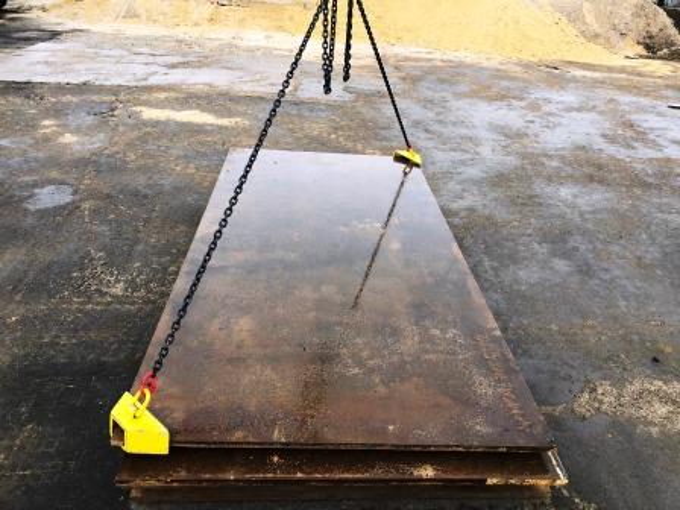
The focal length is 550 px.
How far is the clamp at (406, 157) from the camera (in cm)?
439.8
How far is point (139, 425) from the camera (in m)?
1.810
